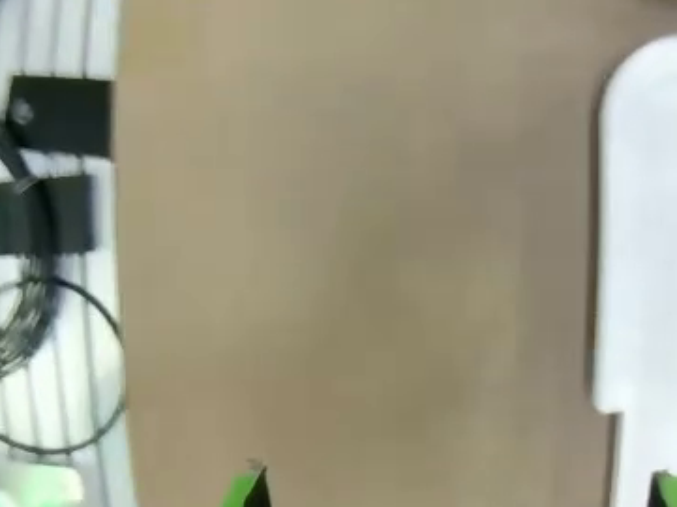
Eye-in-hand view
Relative to the camera, the spot at pixel (400, 111) sits at a depth of 32.5 cm.
The depth at the brown tabletop seen at (353, 215) is 33.0 cm.
From the brown tabletop seen at (353, 215) to the spot at pixel (473, 485) it is 15.0 cm.
Taking depth into account, the spot at pixel (203, 96) and the spot at pixel (134, 64) are 4.4 cm apart.
The image puts the spot at pixel (203, 96) at a depth of 33.6 cm.
A string stretched from the spot at pixel (569, 432) to the spot at pixel (400, 111) would measure 18.2 cm.
